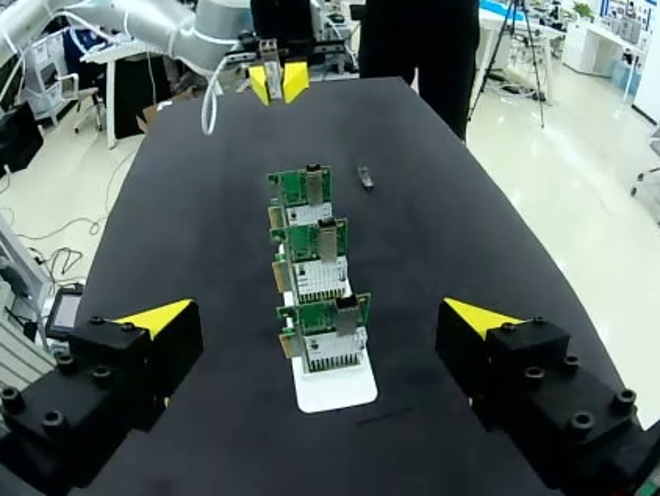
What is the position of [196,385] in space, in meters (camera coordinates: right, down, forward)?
(-0.145, 0.158, 0.324)

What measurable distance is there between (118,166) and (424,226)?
2249 millimetres

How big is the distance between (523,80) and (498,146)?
1482 millimetres

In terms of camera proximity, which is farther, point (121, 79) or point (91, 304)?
point (121, 79)

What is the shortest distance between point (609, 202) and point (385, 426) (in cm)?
214.2

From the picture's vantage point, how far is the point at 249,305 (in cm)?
39.1

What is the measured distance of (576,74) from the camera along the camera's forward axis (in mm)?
2986

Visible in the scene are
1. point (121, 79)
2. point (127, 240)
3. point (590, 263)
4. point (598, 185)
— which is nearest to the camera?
point (127, 240)

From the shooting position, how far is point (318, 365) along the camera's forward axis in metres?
0.303

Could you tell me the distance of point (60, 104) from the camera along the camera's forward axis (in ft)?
8.171

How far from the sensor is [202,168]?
0.577 m

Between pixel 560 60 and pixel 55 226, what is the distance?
5786 millimetres

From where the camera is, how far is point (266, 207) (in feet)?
1.645

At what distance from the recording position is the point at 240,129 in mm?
656

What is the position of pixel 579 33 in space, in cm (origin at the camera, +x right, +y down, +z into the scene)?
(332.3, -260.3, 269.4)

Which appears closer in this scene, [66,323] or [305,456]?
[305,456]

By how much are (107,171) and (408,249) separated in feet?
7.478

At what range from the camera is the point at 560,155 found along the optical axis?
72.88 inches

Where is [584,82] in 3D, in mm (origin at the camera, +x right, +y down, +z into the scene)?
(3215, -1893, 2827)

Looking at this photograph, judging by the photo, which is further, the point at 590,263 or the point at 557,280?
the point at 590,263

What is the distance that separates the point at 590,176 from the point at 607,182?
15.6 cm

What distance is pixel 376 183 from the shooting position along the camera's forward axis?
524mm

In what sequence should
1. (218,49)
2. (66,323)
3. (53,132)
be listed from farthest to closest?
(53,132) > (66,323) > (218,49)
